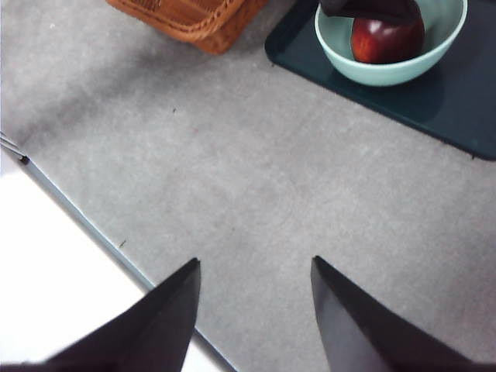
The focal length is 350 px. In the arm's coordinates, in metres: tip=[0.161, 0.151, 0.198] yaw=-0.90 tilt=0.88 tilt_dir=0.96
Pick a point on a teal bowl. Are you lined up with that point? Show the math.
Teal bowl: pixel (443, 15)
Spot straight below the gripper: (327, 318)
Offset right in the picture ≈ 0.127 m
Offset up in the picture ≈ 0.239 m
Picture right, in the arm's axes = (cos(yaw), sin(yaw)) = (cos(-0.90), sin(-0.90)) = (0.622, -0.783)
Picture up, in the arm's axes = (-sin(yaw), cos(yaw)) = (0.783, 0.622)
Move = offset right · picture right + offset up · picture up = 0.127 · (0.622, -0.783) + 0.239 · (0.783, 0.622) = (0.266, 0.049) m
New position = tip + move = (0.161, 0.151) + (0.266, 0.049) = (0.427, 0.200) m
Distance to move = √(0.266² + 0.049²) = 0.270 m
Lined up (within 0.02 m)? 0.270 ≥ 0.02, so no
